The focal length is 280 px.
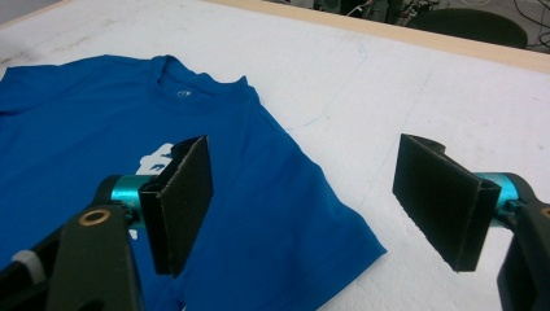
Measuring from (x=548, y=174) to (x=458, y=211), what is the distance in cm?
19.8

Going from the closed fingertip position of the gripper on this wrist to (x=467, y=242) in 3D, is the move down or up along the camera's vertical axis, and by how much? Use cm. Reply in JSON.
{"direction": "down", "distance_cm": 1.7}

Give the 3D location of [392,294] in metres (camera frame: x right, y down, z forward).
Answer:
(0.069, 0.082, 0.164)

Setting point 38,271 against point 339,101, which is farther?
point 339,101

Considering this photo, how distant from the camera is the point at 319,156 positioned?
23.7cm

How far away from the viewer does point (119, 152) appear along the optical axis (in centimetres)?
26.1

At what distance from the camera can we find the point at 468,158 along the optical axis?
22.1 cm

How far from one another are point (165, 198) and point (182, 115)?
0.732 ft

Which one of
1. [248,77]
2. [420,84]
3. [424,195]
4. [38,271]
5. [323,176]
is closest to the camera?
[38,271]

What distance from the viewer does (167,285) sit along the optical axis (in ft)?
0.57

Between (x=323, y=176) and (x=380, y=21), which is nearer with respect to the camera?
(x=323, y=176)

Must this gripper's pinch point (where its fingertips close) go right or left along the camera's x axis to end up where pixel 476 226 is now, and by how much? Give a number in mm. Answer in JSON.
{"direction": "right", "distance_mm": 44}

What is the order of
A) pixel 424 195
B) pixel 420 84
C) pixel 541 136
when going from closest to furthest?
1. pixel 424 195
2. pixel 541 136
3. pixel 420 84

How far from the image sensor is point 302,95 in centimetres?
29.3

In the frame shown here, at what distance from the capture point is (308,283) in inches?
6.50

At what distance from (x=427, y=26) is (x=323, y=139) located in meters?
0.81

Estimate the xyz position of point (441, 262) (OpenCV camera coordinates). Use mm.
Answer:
(103, 67, 173)

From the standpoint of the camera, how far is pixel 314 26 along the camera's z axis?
0.39 m

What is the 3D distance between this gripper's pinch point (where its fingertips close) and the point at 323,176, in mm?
100

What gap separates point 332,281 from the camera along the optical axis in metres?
0.17

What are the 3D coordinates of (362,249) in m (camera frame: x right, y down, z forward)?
(0.054, 0.058, 0.173)

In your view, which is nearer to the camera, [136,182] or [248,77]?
[136,182]

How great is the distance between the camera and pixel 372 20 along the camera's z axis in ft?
5.04

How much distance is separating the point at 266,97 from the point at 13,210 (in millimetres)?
238

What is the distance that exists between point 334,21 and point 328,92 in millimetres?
165

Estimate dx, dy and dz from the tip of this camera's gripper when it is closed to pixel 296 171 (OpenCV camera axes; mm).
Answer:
(8, 6, 105)

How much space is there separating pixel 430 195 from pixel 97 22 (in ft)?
1.89
